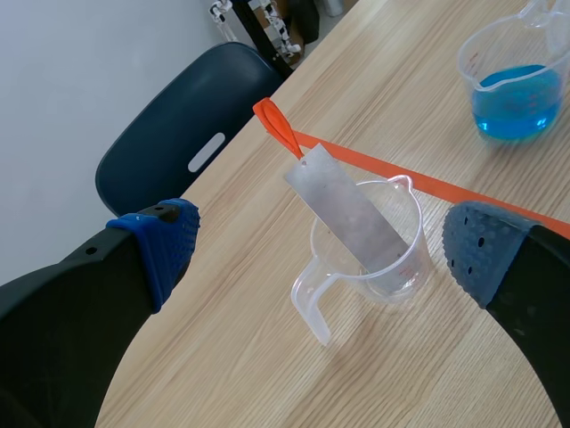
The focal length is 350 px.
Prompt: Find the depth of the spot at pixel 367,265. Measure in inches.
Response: 12.6 in

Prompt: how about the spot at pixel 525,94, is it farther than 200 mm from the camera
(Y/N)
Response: Y

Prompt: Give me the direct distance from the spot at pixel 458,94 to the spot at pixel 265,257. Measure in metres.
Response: 0.309 m

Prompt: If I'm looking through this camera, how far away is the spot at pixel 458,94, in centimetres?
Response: 42.5 cm

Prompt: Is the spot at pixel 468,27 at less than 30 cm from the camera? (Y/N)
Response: N

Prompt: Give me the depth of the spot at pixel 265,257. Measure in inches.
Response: 17.0 in

